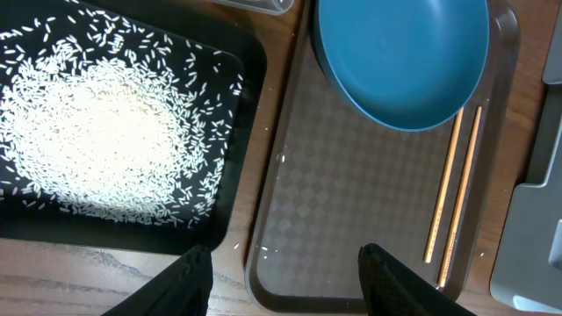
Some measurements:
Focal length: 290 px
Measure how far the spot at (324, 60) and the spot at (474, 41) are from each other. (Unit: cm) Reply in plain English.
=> From the spot at (324, 60) to the spot at (474, 41) it is 17.7cm.
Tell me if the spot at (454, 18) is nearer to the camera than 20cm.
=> no
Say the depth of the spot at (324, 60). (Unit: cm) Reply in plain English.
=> The camera is separated from the spot at (324, 60) by 26.1cm.
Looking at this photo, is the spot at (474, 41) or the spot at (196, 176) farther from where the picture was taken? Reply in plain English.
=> Seen from the camera, of the spot at (474, 41) and the spot at (196, 176) the further one is the spot at (474, 41).
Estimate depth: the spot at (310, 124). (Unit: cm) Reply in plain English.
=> The estimated depth of the spot at (310, 124) from the camera is 29.2cm.
